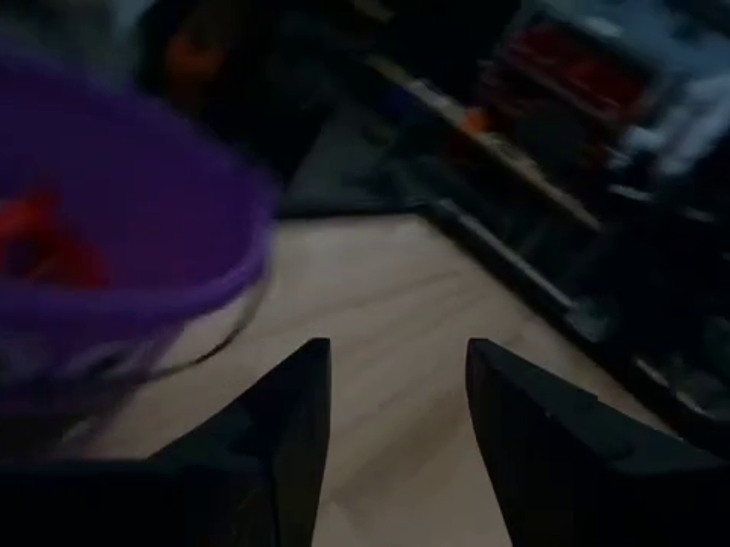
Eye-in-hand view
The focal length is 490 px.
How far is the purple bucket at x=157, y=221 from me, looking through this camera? About 0.8ft from the camera.
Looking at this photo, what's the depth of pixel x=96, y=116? The camera is 0.8ft from pixel x=96, y=116.
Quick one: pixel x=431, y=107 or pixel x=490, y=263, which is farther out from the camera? Pixel x=431, y=107 sits farther back.
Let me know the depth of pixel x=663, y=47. Roughly 12.0ft.
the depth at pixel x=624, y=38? 12.2ft, roughly.
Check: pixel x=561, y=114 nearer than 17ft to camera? Yes.
